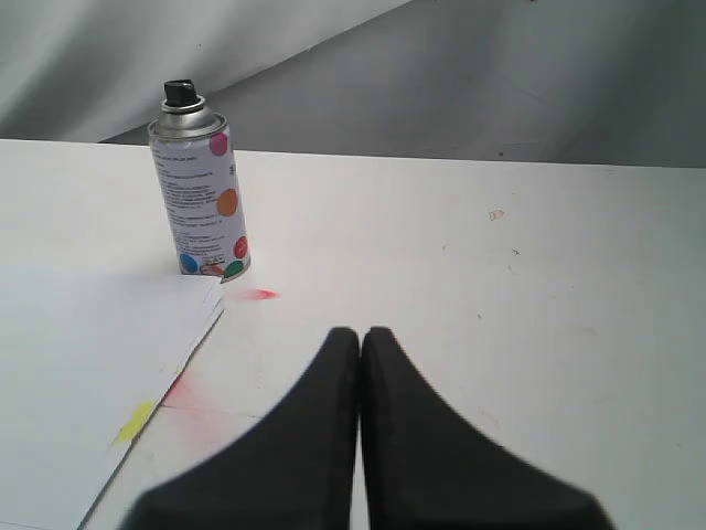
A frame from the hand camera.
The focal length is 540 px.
Operator: What depth would a depth sensor at the camera report for the can located at (200, 198) in millimeters? Roughly is fine.
Robot: 422 millimeters
Operator: The spot at (320, 261) or the nozzle located at (179, 91): which one is nearer the camera?
Robot: The nozzle located at (179, 91)
Operator: What's the range from the camera to the spot at (41, 372) in millimeters? Roughly is fine.
Robot: 379 millimeters
Operator: Judging from the image, how far is the nozzle located at (179, 91) from the can located at (200, 198) in millimeters? Roughly is fine.
Robot: 80 millimeters
Operator: Tell me which of the spot at (146, 260) and the spot at (256, 46) is more distant from the lens.
Robot: The spot at (256, 46)
